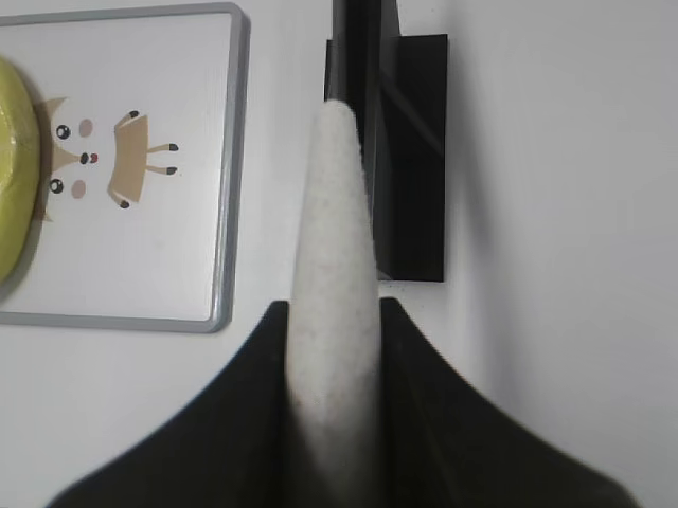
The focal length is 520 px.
Q: does point [229, 47] sit closer to the lens than point [639, 297] does
A: No.
Q: Point [637, 435] to point [130, 425], how far?
A: Around 0.299 m.
Q: Distance of point [637, 435] from the lens?
A: Around 0.285 m.
Q: Can you tell how far point [130, 425] is from the camera?
A: Around 0.333 m.
